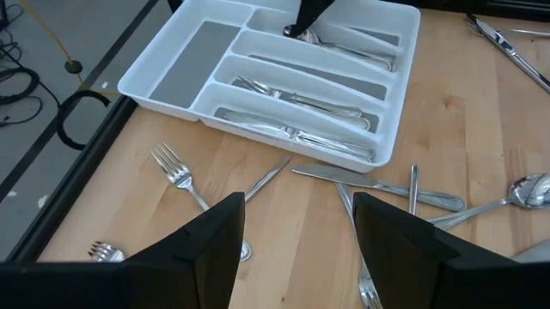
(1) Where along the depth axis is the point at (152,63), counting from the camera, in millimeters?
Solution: 445
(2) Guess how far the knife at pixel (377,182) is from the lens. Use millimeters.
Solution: 356
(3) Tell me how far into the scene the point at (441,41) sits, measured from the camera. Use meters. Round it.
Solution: 0.47
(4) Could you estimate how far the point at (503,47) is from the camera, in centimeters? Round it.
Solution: 45
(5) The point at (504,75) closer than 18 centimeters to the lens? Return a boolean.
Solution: false
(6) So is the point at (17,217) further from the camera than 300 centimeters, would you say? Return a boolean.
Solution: false
